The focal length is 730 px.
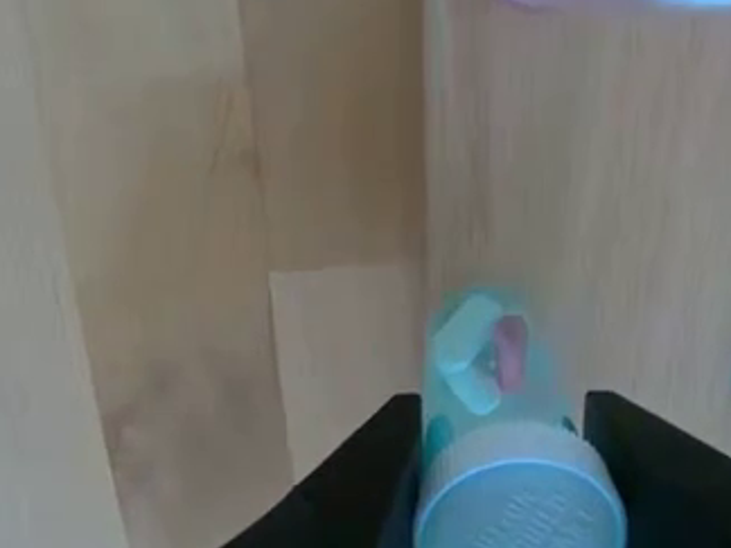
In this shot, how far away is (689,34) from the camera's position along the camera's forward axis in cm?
12.8

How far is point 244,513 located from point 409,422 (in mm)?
130

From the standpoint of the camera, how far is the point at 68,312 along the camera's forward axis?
189 millimetres

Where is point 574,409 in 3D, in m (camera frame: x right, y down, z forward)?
(0.044, 0.028, 0.148)

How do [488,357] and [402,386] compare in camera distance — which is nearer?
[488,357]

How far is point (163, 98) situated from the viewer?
0.175 m

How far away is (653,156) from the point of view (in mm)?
134

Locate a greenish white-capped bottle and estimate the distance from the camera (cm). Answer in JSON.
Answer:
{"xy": [504, 470], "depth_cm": 8.2}

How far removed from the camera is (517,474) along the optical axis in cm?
8.2

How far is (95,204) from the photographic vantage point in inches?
7.15

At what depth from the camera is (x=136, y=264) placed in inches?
7.33

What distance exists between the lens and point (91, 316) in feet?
0.622

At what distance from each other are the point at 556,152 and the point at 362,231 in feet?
0.207

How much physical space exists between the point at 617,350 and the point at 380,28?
0.090 meters

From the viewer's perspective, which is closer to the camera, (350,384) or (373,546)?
(373,546)

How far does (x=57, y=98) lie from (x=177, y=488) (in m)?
0.105

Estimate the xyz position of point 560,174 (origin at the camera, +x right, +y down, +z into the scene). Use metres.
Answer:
(0.037, -0.018, 0.135)

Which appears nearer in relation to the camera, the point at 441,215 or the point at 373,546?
the point at 373,546
